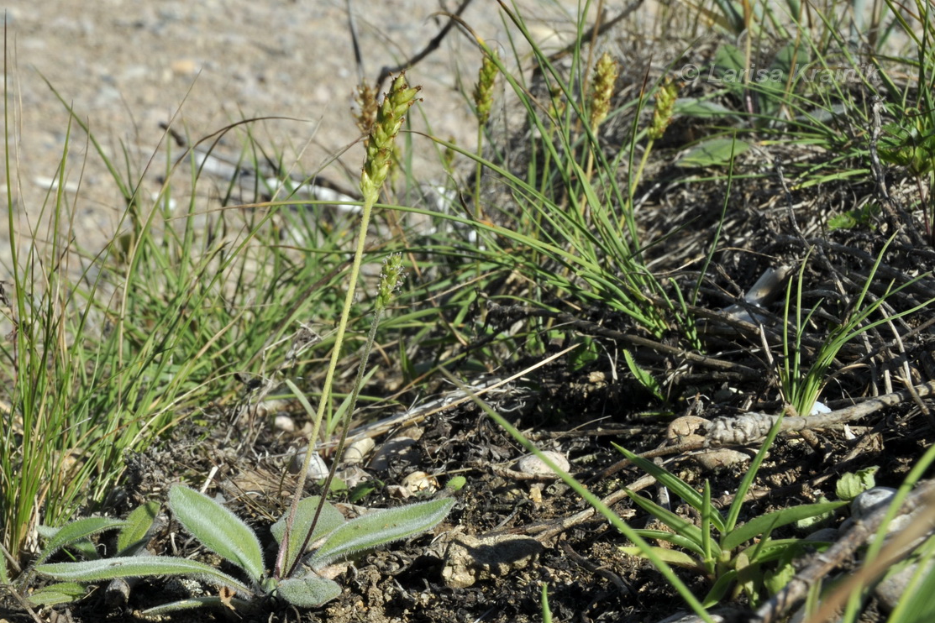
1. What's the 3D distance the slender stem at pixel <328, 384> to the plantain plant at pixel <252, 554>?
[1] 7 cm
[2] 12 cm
[1] 7 cm
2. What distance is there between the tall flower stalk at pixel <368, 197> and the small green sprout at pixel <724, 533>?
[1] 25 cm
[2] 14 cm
[2] 14 cm
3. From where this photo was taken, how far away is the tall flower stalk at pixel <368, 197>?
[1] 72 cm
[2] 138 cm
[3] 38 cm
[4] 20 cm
[3] 38 cm
